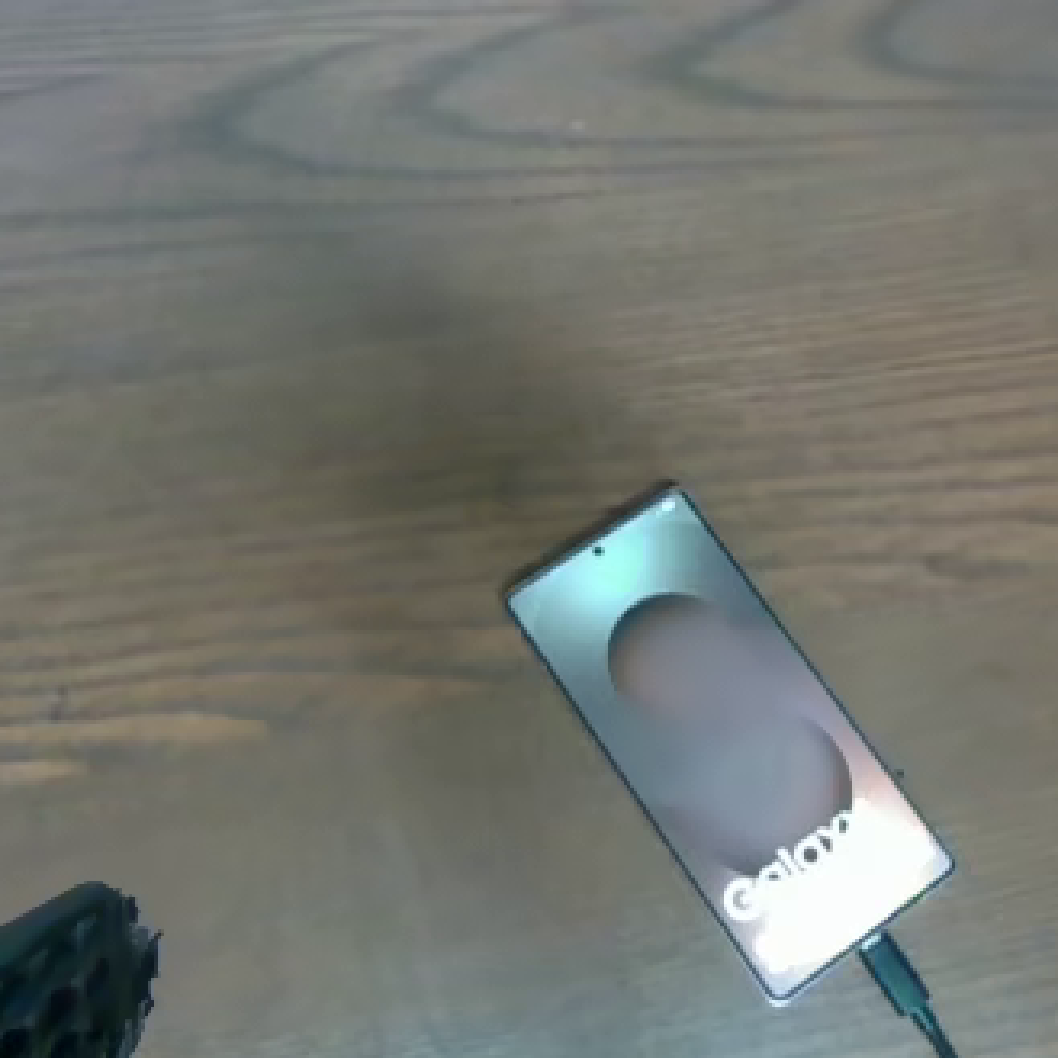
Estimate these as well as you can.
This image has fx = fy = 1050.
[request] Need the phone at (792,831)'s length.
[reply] 0.163 m
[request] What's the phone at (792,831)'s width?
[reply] 0.074 m
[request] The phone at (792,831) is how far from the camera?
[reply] 0.344 m
